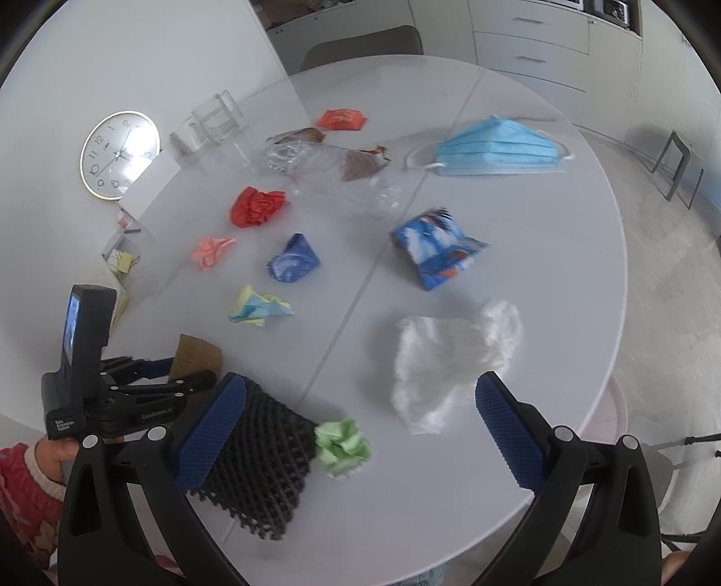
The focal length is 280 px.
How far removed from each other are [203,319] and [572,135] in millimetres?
576

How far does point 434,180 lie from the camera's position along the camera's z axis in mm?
291

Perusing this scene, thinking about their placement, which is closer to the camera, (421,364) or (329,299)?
(421,364)

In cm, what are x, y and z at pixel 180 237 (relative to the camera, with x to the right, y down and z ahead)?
(-31.2, -10.4, 40.4)

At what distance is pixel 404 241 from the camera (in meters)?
0.21

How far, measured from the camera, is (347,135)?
39.1cm

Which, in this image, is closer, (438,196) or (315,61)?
(438,196)

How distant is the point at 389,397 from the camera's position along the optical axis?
0.20 meters

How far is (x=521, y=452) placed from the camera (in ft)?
0.22

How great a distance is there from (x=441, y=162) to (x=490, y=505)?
13.16 inches

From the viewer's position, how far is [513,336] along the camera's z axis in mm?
178

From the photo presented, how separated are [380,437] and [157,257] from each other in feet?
1.56

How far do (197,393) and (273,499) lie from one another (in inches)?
4.54

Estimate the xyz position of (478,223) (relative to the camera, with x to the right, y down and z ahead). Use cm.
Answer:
(11.6, -7.2, 24.8)

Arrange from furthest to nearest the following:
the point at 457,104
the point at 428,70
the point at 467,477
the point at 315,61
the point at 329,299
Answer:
1. the point at 315,61
2. the point at 428,70
3. the point at 457,104
4. the point at 329,299
5. the point at 467,477

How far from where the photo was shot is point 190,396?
0.20 metres

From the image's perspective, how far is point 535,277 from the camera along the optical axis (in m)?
0.21

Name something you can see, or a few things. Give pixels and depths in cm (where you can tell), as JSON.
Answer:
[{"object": "white tissue", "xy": [445, 365], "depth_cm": 19.6}, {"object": "cardboard", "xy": [198, 354], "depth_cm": 23.4}, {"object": "green paper ball", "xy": [342, 446], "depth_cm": 17.0}, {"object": "clock", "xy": [120, 153]}, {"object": "black mesh basket", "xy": [256, 455]}]
